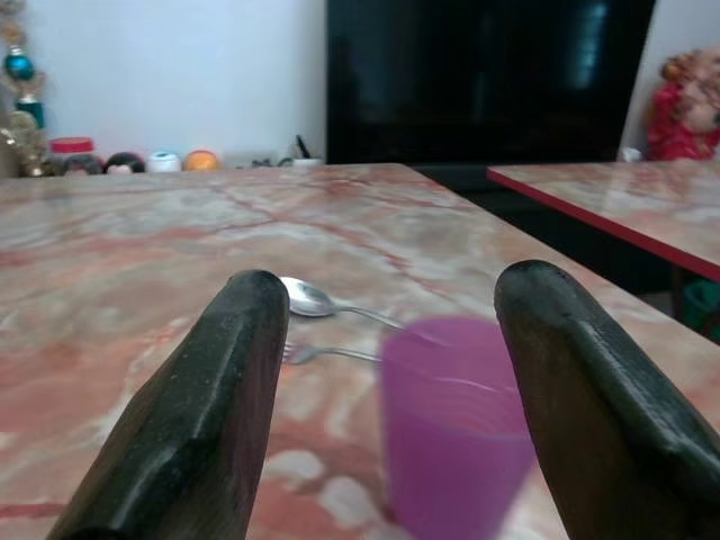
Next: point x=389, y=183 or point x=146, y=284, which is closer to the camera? point x=146, y=284
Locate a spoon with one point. x=306, y=297
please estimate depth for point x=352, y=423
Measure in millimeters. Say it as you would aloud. two hundred seventy-four millimetres
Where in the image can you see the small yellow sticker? not in view
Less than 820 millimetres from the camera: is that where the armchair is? not found
